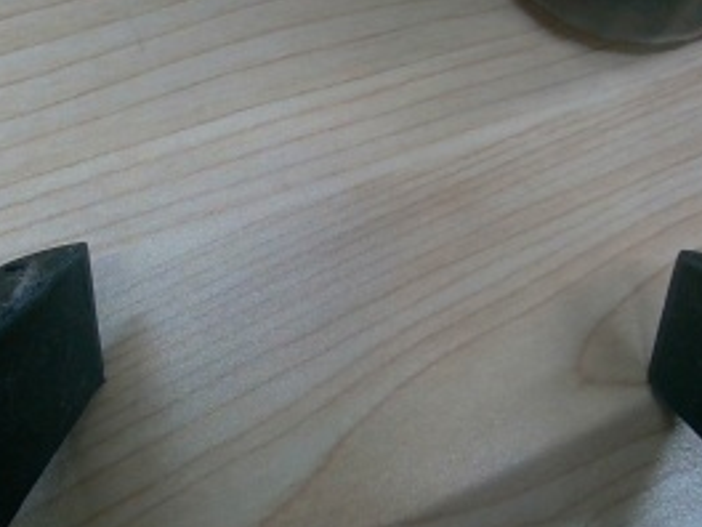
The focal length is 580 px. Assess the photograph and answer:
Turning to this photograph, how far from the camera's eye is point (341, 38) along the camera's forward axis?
128mm

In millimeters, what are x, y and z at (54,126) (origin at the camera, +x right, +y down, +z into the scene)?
(-61, -28, 115)

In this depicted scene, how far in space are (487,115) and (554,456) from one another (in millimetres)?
68

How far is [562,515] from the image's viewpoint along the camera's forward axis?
91 mm

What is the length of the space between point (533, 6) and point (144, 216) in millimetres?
100

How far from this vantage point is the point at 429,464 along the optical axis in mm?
93

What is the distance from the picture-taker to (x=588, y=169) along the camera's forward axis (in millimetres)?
118

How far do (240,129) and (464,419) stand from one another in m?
0.071

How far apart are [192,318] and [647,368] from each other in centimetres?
7.9

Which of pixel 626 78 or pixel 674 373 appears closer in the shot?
pixel 674 373

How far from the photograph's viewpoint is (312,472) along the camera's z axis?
92 millimetres

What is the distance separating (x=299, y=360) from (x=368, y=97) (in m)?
0.058

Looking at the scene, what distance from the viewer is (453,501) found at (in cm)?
9.1

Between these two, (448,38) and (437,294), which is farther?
(448,38)

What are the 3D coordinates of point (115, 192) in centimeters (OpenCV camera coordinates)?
(-4.6, -1.4, 11.0)

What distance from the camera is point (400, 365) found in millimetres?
100

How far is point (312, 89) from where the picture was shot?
122 mm

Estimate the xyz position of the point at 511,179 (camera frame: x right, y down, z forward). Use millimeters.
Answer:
(32, -17, 116)

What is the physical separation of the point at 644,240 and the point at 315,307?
0.064 metres

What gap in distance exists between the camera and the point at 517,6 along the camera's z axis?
135 millimetres
